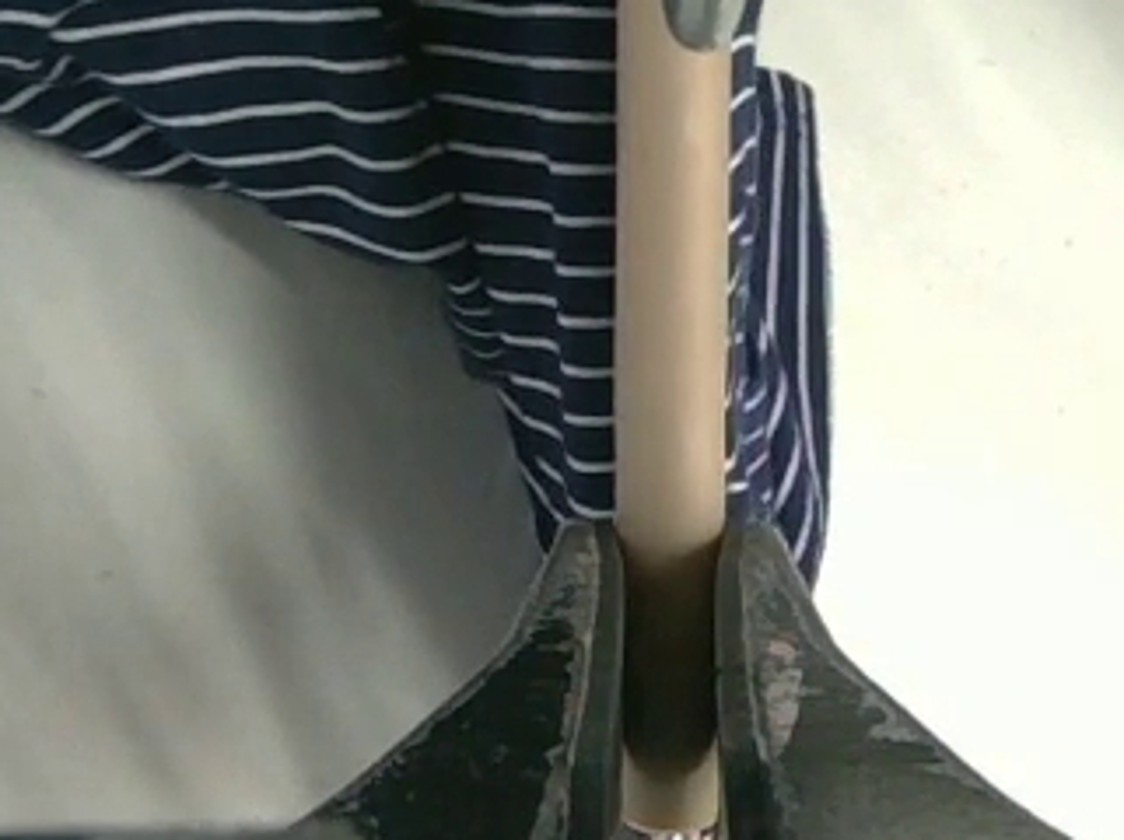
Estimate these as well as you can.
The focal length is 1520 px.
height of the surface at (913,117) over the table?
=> 0.000 m.
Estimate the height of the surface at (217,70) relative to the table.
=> 0.031 m.
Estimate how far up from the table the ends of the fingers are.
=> 0.086 m.
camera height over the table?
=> 0.199 m.
